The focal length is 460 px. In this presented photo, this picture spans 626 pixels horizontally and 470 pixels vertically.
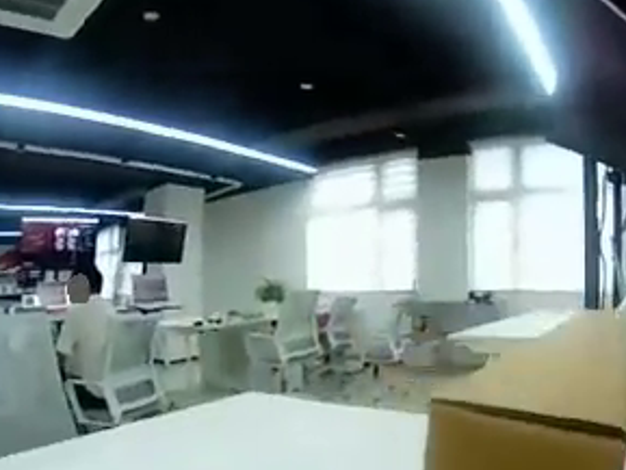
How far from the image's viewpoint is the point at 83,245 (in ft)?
9.890

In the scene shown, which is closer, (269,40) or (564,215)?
(269,40)

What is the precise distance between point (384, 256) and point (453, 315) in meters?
1.075

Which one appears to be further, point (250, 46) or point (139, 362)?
point (250, 46)

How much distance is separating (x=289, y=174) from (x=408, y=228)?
71.75 inches

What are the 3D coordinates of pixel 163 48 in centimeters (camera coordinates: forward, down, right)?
(289.3, -129.8, -112.2)

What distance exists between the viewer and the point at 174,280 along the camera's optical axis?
6038 millimetres

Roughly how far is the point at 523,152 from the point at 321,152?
7.389 feet

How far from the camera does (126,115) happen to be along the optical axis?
383.9 centimetres

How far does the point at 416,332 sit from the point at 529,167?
2095 mm

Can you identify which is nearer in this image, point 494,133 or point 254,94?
point 254,94

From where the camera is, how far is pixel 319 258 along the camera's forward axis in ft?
18.185

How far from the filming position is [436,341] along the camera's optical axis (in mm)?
4216

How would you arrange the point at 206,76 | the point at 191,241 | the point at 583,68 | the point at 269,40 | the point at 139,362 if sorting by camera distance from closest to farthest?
the point at 583,68
the point at 139,362
the point at 269,40
the point at 206,76
the point at 191,241

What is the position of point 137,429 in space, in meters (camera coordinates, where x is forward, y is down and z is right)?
(0.828, 0.361, -0.385)

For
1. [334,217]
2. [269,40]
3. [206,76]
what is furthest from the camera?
[334,217]

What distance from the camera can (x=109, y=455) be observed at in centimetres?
67.8

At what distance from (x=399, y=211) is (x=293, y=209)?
4.866ft

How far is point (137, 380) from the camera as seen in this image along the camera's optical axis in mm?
2469

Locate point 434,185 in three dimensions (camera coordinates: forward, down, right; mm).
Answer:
(4888, -563, 1308)

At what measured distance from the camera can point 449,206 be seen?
474.0 centimetres

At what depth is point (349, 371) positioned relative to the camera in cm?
422.7

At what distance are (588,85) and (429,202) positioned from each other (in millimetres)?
4270
